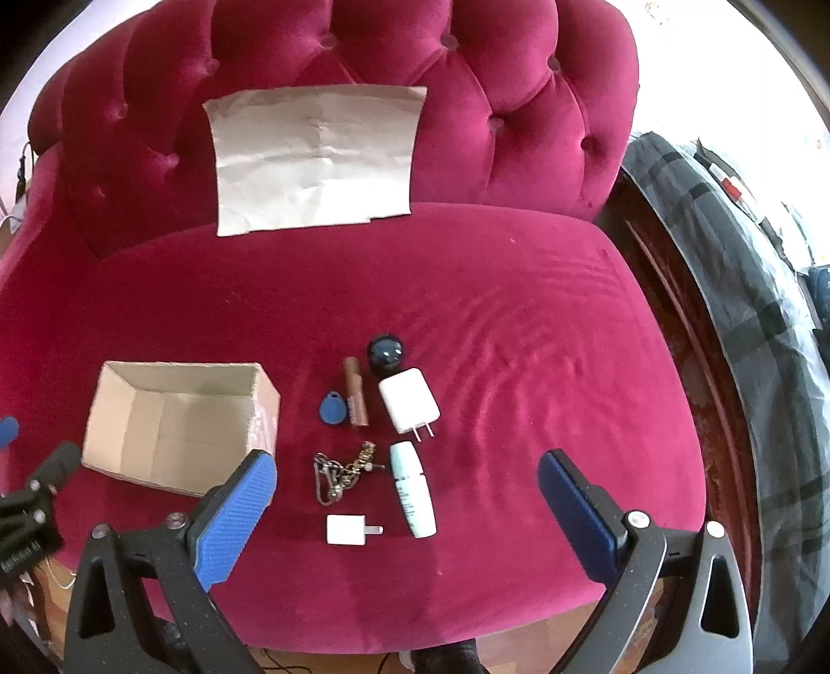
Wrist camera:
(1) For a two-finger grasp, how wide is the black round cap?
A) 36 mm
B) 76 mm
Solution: A)
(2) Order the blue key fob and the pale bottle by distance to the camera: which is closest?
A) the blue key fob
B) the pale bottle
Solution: B)
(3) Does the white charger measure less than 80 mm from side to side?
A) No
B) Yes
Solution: B)
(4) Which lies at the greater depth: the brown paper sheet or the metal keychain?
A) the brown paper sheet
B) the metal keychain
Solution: A)
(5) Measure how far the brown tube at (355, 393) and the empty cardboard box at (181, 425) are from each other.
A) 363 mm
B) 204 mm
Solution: B)
